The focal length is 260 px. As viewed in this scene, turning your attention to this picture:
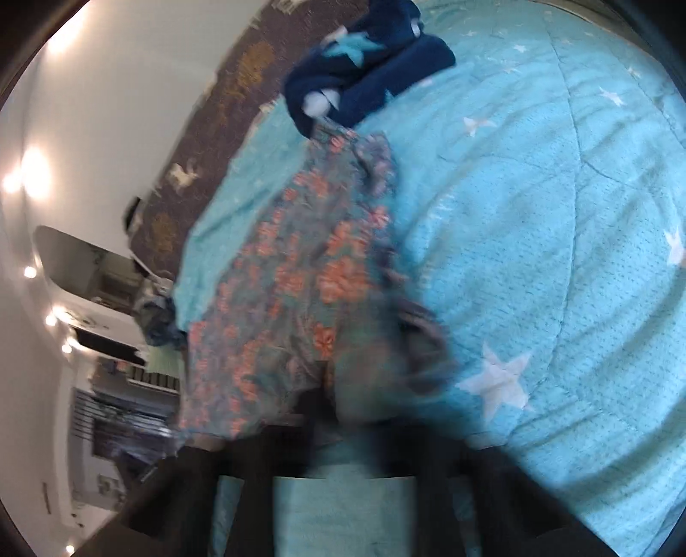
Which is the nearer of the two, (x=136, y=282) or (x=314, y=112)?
(x=314, y=112)

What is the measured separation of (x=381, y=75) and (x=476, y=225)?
20.0cm

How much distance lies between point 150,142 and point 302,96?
1.289m

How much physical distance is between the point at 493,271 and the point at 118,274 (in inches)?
164.73

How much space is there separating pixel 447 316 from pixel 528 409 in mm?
49

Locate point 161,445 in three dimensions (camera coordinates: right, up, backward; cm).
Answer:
(-306.7, -241.6, -317.0)

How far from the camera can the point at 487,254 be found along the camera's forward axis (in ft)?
0.316

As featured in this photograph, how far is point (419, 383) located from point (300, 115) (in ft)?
0.852

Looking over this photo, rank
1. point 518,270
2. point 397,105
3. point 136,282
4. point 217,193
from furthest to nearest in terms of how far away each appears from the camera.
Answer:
point 136,282, point 217,193, point 397,105, point 518,270

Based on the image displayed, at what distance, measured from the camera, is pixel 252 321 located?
246 millimetres

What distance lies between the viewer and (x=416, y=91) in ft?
0.600

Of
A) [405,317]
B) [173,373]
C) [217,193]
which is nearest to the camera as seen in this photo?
[405,317]

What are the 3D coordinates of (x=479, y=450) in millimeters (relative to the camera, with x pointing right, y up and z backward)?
(44, -49, -69)

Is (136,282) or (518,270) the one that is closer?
(518,270)

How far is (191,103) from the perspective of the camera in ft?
2.595

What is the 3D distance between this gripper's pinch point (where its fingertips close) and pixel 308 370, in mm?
25

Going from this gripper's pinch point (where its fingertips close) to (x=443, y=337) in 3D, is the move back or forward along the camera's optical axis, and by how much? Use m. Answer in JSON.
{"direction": "back", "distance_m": 0.030}

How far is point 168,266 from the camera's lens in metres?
1.180

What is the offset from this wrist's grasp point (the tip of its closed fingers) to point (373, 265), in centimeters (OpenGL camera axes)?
(1.3, 5.4, 0.4)

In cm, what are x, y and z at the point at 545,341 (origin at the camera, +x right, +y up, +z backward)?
(6.9, -1.4, -7.1)

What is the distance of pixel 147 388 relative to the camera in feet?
10.137

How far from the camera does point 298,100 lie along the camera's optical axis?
0.667ft

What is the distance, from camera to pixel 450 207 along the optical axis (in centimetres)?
11.8

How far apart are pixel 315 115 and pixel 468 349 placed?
248 millimetres

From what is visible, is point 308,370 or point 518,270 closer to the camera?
point 518,270

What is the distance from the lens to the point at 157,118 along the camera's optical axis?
2.584 ft

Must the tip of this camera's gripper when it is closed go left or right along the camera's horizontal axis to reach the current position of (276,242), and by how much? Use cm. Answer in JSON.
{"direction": "left", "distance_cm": 7.1}
